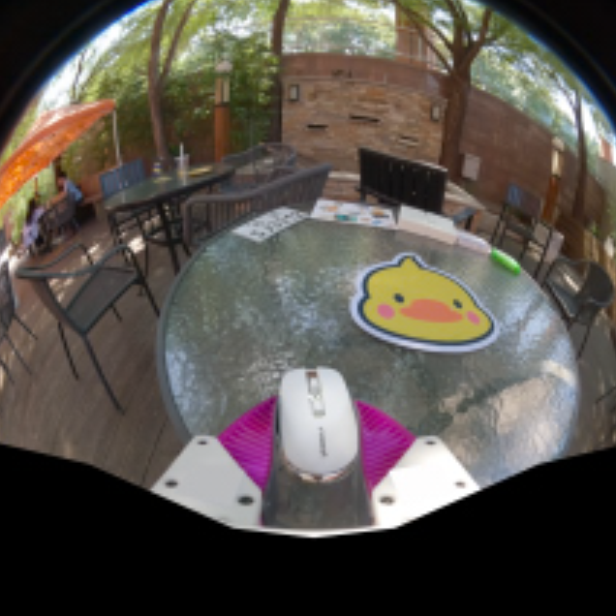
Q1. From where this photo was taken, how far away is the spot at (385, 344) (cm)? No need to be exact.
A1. around 30 centimeters

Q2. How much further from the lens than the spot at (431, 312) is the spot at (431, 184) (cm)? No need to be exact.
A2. around 53 centimeters

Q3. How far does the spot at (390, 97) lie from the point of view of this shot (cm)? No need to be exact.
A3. around 268 centimeters

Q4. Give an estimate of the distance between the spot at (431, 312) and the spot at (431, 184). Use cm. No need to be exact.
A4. around 81 centimeters

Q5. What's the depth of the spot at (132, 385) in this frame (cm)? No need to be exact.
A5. around 98 centimeters

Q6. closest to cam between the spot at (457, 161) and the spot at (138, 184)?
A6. the spot at (138, 184)

